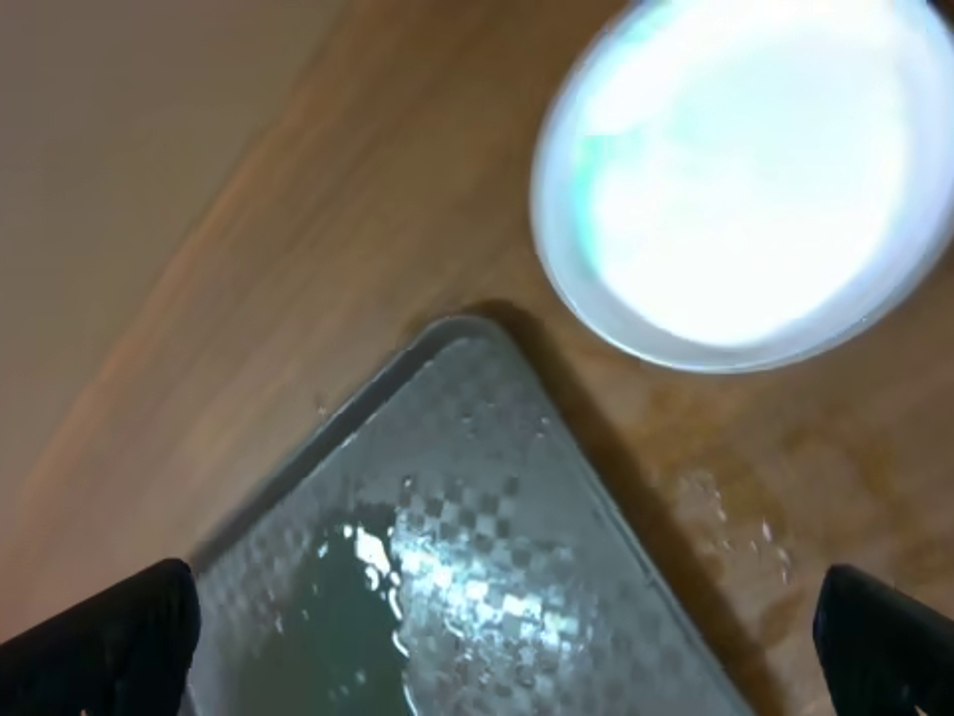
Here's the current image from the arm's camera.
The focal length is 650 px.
**Question:** How far do I need to slide sideways to line up with the tray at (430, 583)?
**Answer:** 0.047m left.

**Question:** How much distance separates the camera from the tray?
**Answer:** 0.383m.

